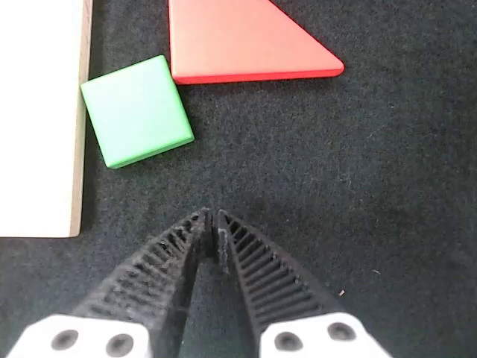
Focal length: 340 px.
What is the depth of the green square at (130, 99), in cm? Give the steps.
True span: about 4.0 cm
Edges: (120, 69), (151, 156)
Span in the image = sqrt((151 - 120)^2 + (156 - 69)^2) = 92 px
Distance from the camera = focal length * true span / span in the image = 340 * 4.0 / 92 = 14.8 cm
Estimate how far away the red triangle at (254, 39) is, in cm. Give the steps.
True span: about 6.4 cm
Edges: (169, 42), (314, 38)
Span in the image = sqrt((314 - 169)^2 + (42 - 38)^2) = 145 px
Distance from the camera = focal length * true span / span in the image = 340 * 6.4 / 145 = 15.0 cm
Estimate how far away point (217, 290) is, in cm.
14.4
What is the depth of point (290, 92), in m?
0.151
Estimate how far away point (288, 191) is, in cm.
14.7
